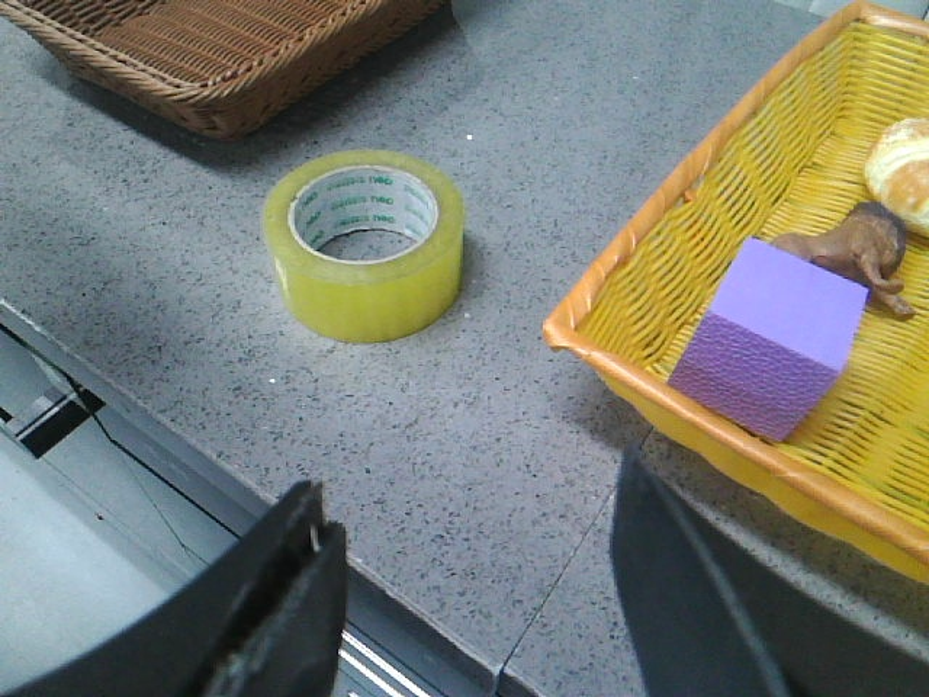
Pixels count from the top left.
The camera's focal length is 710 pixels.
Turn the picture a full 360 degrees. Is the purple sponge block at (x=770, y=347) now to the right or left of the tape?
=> right
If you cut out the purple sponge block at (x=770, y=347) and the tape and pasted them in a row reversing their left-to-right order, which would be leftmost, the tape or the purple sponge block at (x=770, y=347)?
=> the purple sponge block
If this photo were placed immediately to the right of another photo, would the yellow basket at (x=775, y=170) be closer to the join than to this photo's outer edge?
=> no
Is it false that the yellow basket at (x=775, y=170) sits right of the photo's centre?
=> no
